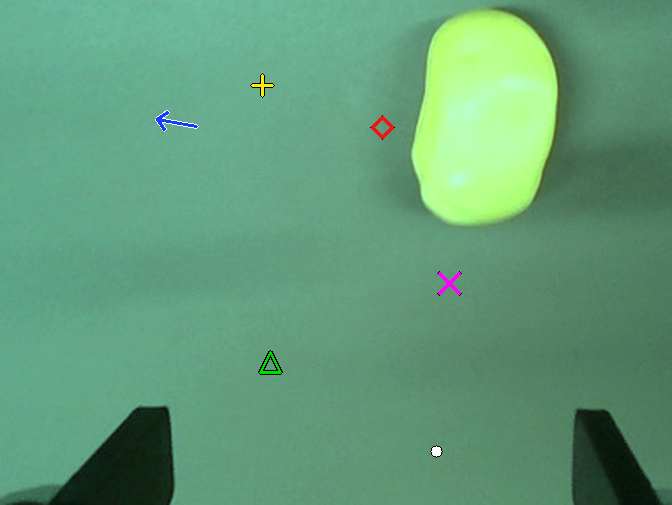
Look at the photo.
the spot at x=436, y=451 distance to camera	37.6cm.
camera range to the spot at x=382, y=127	31.2cm.
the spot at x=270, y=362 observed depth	37.7cm.
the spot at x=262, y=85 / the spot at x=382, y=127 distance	5.9cm.
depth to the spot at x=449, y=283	33.5cm.
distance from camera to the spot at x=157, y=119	33.6cm.
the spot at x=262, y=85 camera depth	31.7cm.
